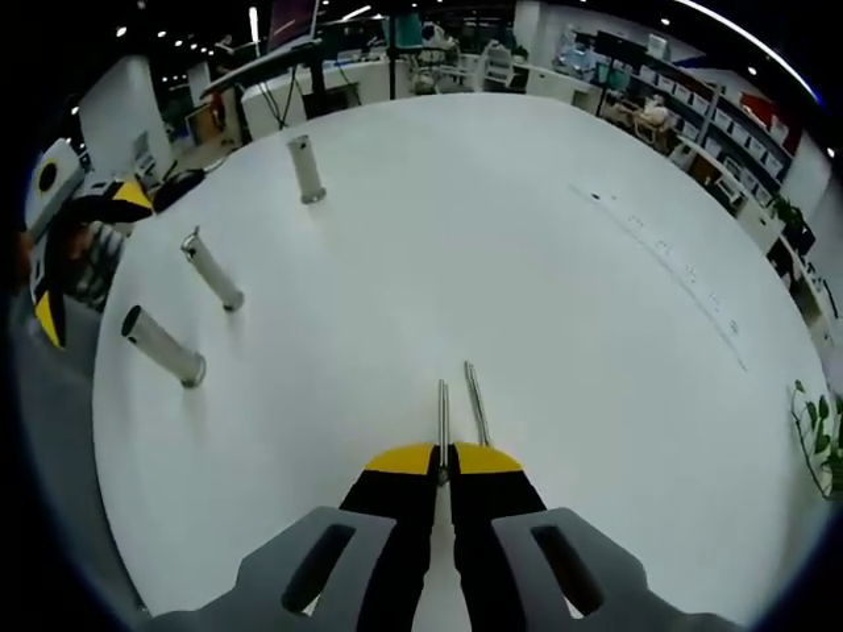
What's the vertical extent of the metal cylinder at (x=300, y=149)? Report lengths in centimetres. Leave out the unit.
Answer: 6.2
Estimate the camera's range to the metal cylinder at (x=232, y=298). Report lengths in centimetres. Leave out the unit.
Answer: 15.2
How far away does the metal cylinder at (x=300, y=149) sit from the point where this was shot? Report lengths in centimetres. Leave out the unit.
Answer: 17.9
